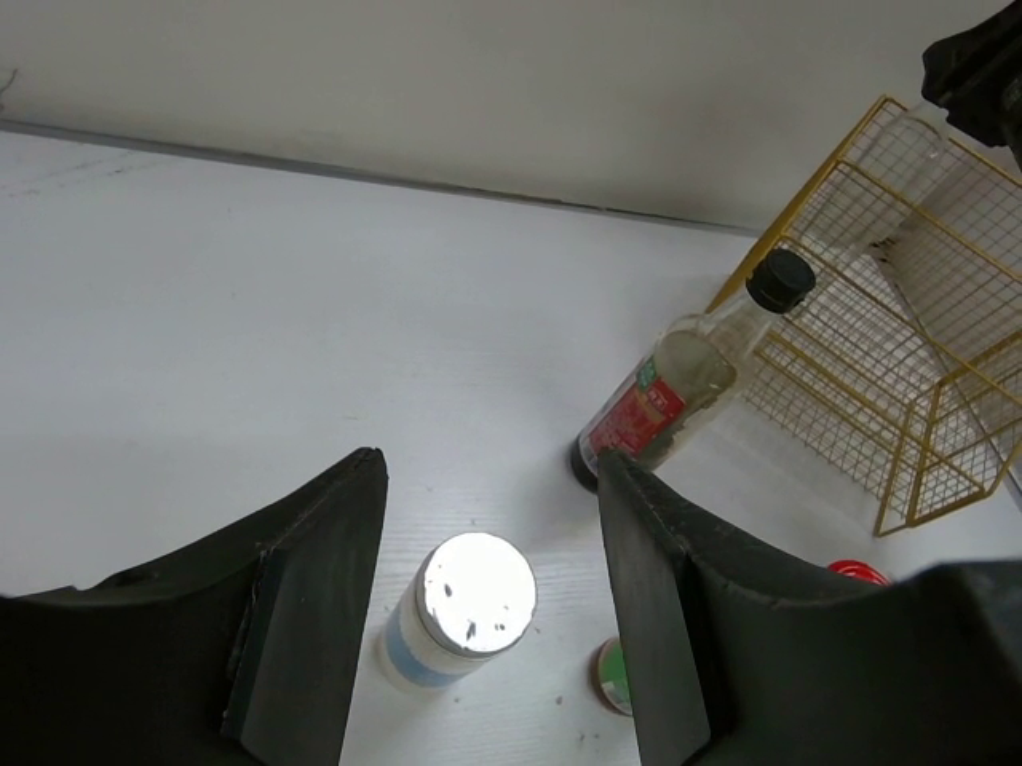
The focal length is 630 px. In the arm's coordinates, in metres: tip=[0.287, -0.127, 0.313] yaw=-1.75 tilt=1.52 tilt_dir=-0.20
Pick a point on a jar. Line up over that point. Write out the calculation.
Jar: pixel (463, 600)
Spot straight below the gripper: (361, 690)
Error right in the image ≈ 0.029 m
Error up in the image ≈ 0.014 m
Image right, in the arm's axes = (cos(yaw), sin(yaw)) = (cos(-1.75), sin(-1.75)) = (-0.178, -0.984)
Image up, in the arm's axes = (-sin(yaw), cos(yaw)) = (0.984, -0.178)
Move = error right × image right + error up × image up = 0.029 × (-0.178, -0.984) + 0.014 × (0.984, -0.178) = (0.009, -0.031) m
Target = tip + move = (0.287, -0.127) + (0.009, -0.031) = (0.296, -0.158) m
Length of the move = √(0.009² + (-0.031)²) = 0.032 m
Lined up to begin with (within 0.02 m)? 0.032 ≥ 0.02, so no
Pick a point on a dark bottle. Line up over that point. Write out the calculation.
Dark bottle: pixel (679, 383)
Spot straight below the gripper: (361, 690)
Error right in the image ≈ 0.158 m
Error up in the image ≈ 0.158 m
Image right, in the arm's axes = (cos(yaw), sin(yaw)) = (cos(-1.75), sin(-1.75)) = (-0.178, -0.984)
Image up, in the arm's axes = (-sin(yaw), cos(yaw)) = (0.984, -0.178)
Move = error right × image right + error up × image up = 0.158 × (-0.178, -0.984) + 0.158 × (0.984, -0.178) = (0.127, -0.184) m
Target = tip + move = (0.287, -0.127) + (0.127, -0.184) = (0.414, -0.311) m
Length of the move = √(0.127² + (-0.184)²) = 0.224 m
Lined up to begin with (within 0.02 m)? 0.224 ≥ 0.02, so no
